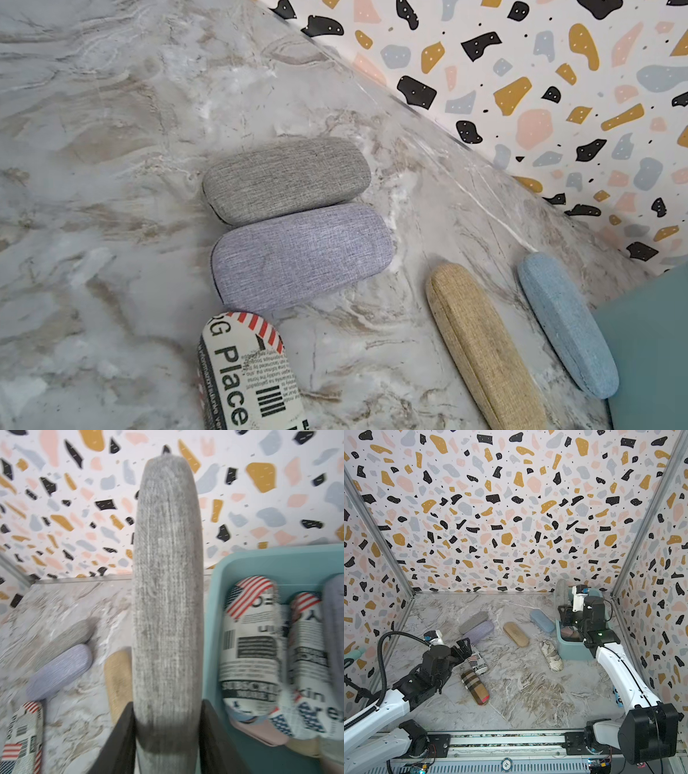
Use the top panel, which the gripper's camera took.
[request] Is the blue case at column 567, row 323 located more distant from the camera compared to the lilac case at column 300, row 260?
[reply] yes
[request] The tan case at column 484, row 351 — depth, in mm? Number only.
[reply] 334
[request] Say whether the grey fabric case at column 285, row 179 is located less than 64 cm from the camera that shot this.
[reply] yes
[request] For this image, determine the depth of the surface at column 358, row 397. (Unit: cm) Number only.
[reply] 29.2
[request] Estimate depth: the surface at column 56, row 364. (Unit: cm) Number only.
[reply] 21.4
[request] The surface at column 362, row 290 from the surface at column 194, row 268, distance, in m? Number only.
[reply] 0.141
